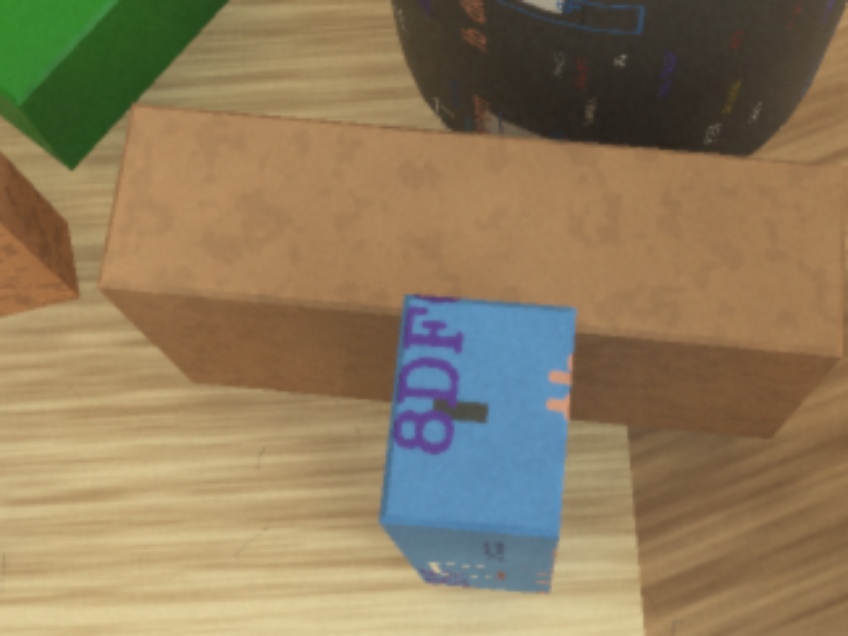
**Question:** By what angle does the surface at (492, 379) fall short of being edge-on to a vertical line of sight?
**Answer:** 90°

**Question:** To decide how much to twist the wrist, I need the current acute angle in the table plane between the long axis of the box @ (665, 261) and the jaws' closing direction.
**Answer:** 5°

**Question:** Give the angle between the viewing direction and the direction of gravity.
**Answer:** 16°

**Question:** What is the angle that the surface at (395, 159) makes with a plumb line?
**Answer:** 90°

